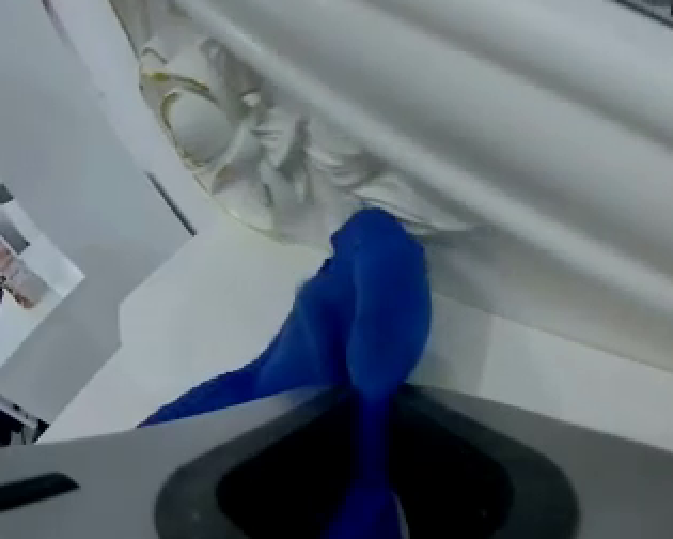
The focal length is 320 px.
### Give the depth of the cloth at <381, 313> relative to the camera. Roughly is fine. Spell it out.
eleven centimetres

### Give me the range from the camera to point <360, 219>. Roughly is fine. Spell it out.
thirteen centimetres

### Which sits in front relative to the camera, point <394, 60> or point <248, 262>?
point <394, 60>

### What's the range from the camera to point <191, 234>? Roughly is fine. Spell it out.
seventy-seven centimetres

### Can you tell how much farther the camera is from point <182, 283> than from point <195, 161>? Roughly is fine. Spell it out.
nine centimetres

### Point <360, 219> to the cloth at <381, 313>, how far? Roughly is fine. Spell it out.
four centimetres

